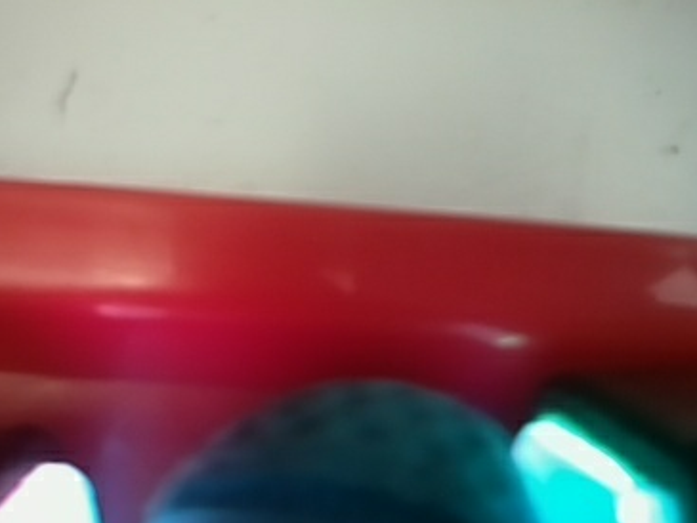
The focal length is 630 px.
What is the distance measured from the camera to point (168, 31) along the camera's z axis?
0.066 metres

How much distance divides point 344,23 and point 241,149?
1.8 cm

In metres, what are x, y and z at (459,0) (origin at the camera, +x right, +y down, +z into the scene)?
(0.013, -0.030, 0.072)

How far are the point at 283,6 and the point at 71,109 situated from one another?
2.6 cm

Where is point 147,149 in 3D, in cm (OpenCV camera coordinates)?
(-2.1, -1.2, 6.4)

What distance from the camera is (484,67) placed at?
71mm

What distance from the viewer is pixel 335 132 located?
68 mm

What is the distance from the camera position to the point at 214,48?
2.62 inches

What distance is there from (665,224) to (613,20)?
0.082 ft

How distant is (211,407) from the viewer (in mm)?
64

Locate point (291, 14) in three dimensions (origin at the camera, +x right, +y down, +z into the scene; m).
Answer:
(-0.006, -0.027, 0.068)

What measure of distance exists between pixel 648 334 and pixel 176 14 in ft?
0.186

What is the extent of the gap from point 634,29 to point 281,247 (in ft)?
0.173

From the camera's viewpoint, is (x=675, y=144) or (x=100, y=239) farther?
(x=675, y=144)

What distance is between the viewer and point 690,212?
74mm

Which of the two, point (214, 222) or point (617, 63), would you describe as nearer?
point (214, 222)

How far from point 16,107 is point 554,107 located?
0.193ft

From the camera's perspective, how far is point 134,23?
65 mm

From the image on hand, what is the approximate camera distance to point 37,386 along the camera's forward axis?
0.062m

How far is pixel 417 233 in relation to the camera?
54 mm
